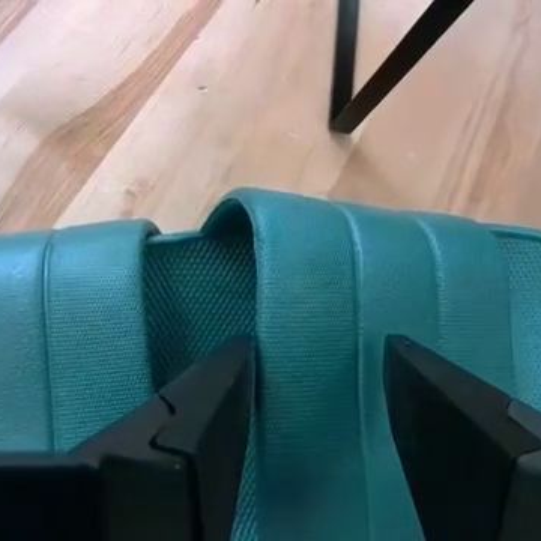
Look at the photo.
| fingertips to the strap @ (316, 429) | 16 millimetres |
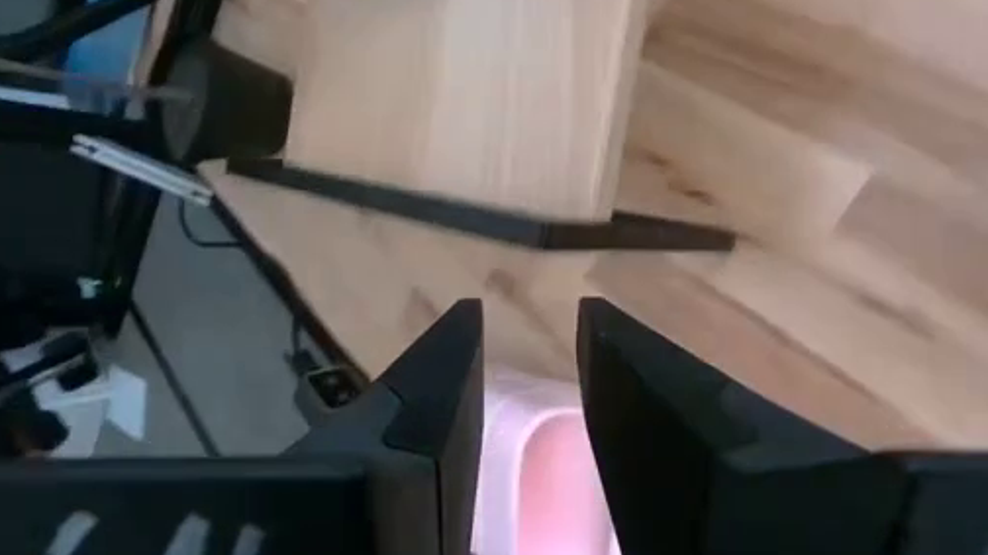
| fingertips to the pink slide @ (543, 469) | 255 millimetres |
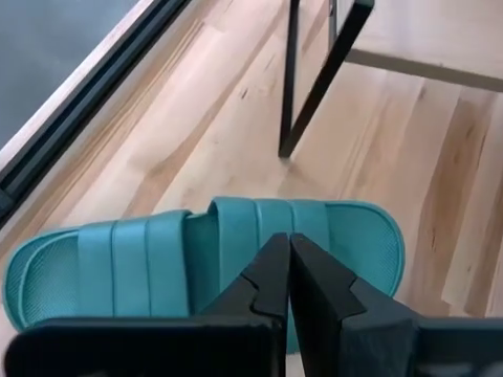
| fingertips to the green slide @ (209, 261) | 129 millimetres |
